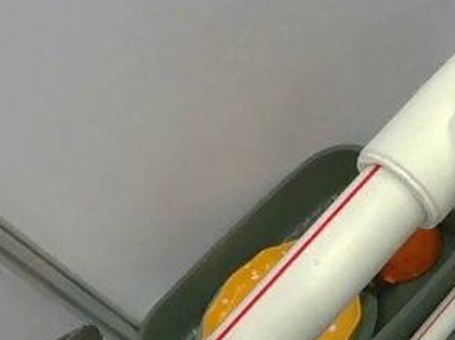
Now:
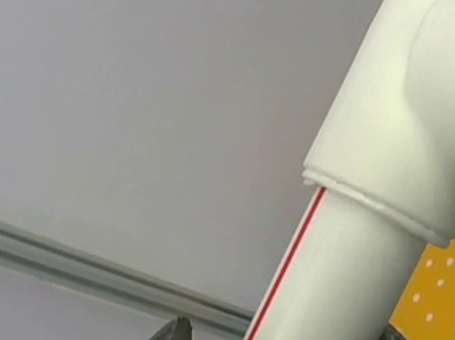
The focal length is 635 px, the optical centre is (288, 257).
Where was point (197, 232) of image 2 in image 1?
[81, 204]
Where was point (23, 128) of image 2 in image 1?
out of view
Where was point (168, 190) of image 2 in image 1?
[69, 156]
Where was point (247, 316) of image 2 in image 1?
[97, 297]
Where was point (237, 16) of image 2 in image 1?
[193, 27]
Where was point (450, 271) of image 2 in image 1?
hidden
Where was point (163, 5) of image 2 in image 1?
out of view
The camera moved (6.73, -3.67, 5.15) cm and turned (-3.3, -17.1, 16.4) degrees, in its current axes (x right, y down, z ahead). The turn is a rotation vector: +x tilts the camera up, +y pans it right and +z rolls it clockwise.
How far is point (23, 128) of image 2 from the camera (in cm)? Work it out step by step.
In image 1: out of view, so can't triangulate
Depth by eye ≈ 56.5 cm
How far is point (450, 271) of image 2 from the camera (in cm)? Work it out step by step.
In image 1: hidden, so can't triangulate
Depth by eye ≈ 58.5 cm
